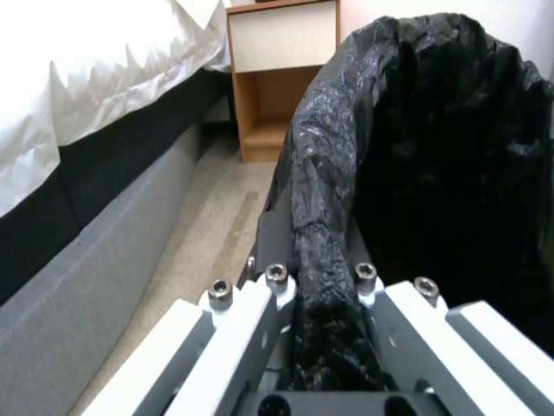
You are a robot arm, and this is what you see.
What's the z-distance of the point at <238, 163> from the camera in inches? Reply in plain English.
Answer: The point at <238, 163> has a depth from the camera of 47.0 in.
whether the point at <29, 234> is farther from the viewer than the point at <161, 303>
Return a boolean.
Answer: false
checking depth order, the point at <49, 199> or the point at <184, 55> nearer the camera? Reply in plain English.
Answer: From the camera's viewpoint, the closer of the point at <49, 199> and the point at <184, 55> is the point at <49, 199>.
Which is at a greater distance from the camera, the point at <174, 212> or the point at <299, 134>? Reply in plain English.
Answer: Depth comparison of the point at <174, 212> and the point at <299, 134>: the farther is the point at <174, 212>.
